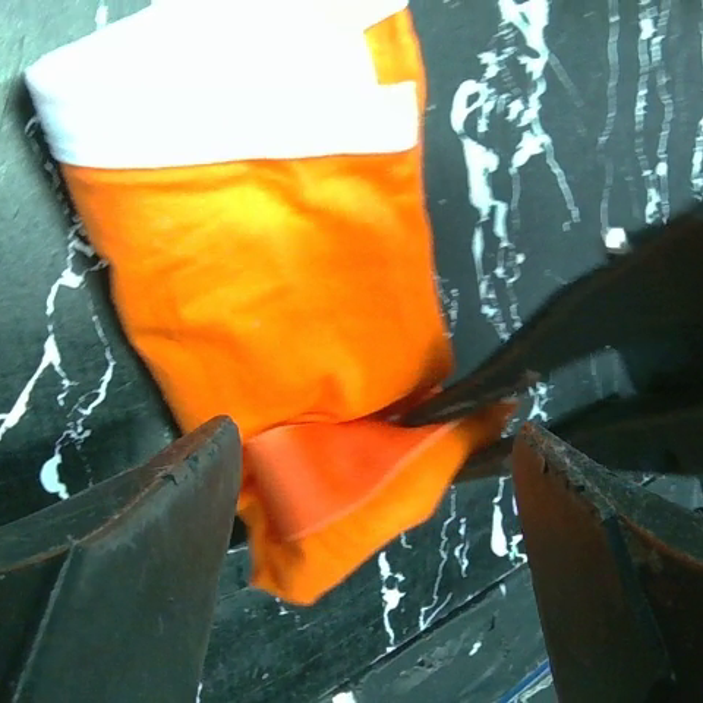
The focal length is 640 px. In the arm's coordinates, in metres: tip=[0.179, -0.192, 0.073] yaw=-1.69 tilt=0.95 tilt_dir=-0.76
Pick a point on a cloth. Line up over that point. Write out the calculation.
Cloth: at (258, 279)
Going straight down, the gripper lands at: (285, 402)
Gap right in the image ≈ -0.007 m
Gap up in the image ≈ 0.034 m
Image right, in the arm's axes = (cos(yaw), sin(yaw)) = (cos(-1.69), sin(-1.69)) = (-0.119, -0.993)
Image up, in the arm's axes = (-sin(yaw), cos(yaw)) = (0.993, -0.119)
Move = gap right × image right + gap up × image up = -0.007 × (-0.119, -0.993) + 0.034 × (0.993, -0.119) = (0.035, 0.003) m
Goal = tip + move = (0.179, -0.192) + (0.035, 0.003) = (0.214, -0.189) m
Length of the move = √(0.035² + 0.003²) = 0.035 m
Lined up before moving (within 0.02 m)? 0.035 ≥ 0.02, so no
